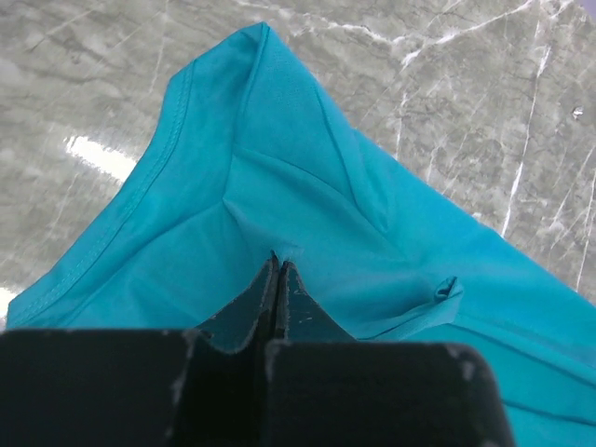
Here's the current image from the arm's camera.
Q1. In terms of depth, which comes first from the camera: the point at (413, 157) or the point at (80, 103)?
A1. The point at (80, 103)

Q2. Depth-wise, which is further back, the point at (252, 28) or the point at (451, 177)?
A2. The point at (451, 177)

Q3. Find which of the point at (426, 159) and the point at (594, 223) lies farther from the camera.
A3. The point at (594, 223)

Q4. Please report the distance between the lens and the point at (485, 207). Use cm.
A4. 30.4 cm

